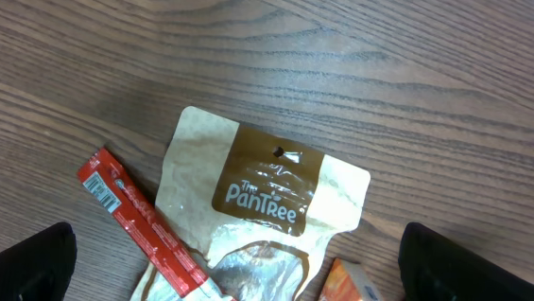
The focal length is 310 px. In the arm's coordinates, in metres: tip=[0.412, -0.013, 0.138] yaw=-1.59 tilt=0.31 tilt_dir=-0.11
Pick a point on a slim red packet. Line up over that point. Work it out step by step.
Slim red packet: pixel (104, 178)
Where the gripper would land: (226, 151)
Error right in the image ≈ -0.092 m
Error up in the image ≈ -0.023 m
Image right, in the arm's axes = (cos(yaw), sin(yaw)) = (cos(-1.59), sin(-1.59)) = (-0.019, -1.000)
Image up, in the arm's axes = (-sin(yaw), cos(yaw)) = (1.000, -0.019)
Move = error right × image right + error up × image up = -0.092 × (-0.019, -1.000) + (-0.023) × (1.000, -0.019) = (-0.021, 0.092) m
Target = tip + move = (0.412, -0.013) + (-0.021, 0.092) = (0.391, 0.079) m
Length of the move = √((-0.021)² + 0.092²) = 0.094 m
Lined up to begin with (within 0.02 m)? 0.094 ≥ 0.02, so no
